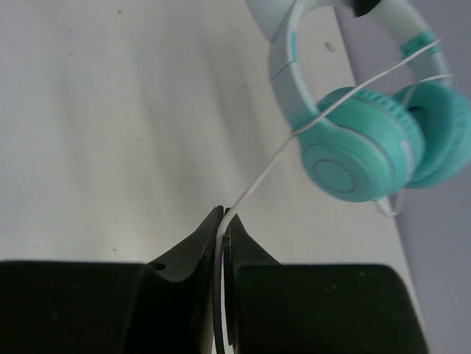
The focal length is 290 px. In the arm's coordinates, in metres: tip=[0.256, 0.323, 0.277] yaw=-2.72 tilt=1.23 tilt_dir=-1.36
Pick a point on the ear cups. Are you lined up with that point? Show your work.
Ear cups: pixel (360, 144)
Where the gripper would land if it went straight down: (129, 244)
Gap right in the picture ≈ 0.104 m
Gap up in the picture ≈ 0.058 m
Picture right, in the arm's axes = (cos(yaw), sin(yaw)) = (cos(-2.72), sin(-2.72)) = (-0.912, -0.409)
Picture up, in the arm's axes = (-sin(yaw), cos(yaw)) = (0.409, -0.912)
Move = gap right × picture right + gap up × picture up = 0.104 × (-0.912, -0.409) + 0.058 × (0.409, -0.912) = (-0.071, -0.095) m
New position = tip + move = (0.256, 0.323) + (-0.071, -0.095) = (0.185, 0.228) m
Length of the move = √((-0.071)² + (-0.095)²) = 0.119 m
Lined up (within 0.02 m)? 0.119 ≥ 0.02, so no
